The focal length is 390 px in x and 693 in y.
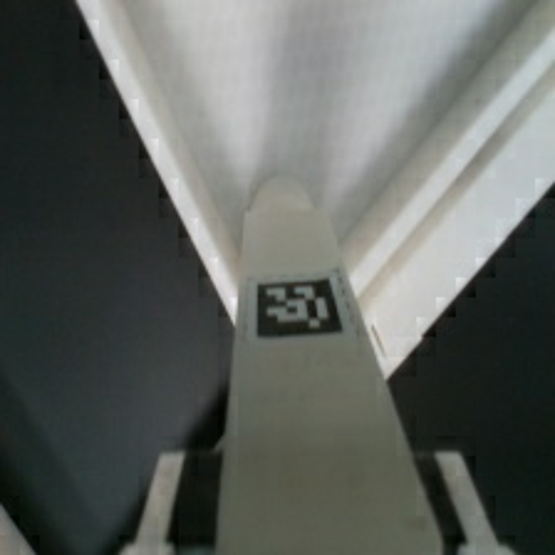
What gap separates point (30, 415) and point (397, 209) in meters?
0.186

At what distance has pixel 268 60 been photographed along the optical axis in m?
0.170

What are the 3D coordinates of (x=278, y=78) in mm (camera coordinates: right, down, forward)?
(-1, -48, 172)

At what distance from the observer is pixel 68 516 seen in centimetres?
20.9

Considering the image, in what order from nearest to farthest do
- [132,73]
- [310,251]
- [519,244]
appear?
[310,251]
[132,73]
[519,244]

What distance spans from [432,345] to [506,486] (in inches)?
2.74

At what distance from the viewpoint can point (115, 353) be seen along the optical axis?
19.3cm

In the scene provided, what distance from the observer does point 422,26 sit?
17.0 centimetres

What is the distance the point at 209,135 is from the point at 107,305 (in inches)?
2.71

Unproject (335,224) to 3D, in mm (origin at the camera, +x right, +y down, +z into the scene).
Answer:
(26, -13, 185)

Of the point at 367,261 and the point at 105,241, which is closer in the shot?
the point at 367,261

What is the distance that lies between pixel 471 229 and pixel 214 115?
11.2cm

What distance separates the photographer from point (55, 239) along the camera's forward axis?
7.14 inches

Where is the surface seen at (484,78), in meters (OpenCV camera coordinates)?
(0.086, -0.047, 0.167)

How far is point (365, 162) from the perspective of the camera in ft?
0.591

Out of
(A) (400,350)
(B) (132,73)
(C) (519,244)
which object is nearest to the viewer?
(B) (132,73)

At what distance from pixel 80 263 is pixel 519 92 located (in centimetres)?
19.1

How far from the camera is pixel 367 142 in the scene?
179 mm

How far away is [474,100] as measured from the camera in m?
0.162

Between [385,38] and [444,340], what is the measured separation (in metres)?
0.091

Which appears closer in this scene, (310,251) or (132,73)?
(310,251)

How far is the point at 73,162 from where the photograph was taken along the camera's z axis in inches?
6.91

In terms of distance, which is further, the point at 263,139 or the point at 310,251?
the point at 263,139
